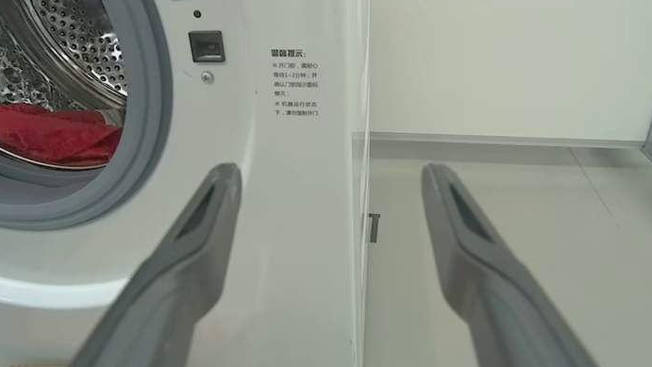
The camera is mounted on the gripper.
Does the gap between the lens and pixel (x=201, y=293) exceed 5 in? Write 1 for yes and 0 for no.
0
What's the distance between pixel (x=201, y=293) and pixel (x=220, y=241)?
About 0.4 in
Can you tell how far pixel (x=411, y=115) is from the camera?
About 40.7 in
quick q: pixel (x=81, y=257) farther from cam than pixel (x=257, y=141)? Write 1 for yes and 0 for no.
1
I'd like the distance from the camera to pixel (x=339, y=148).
About 12.9 in
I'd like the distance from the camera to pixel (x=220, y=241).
About 3.6 in
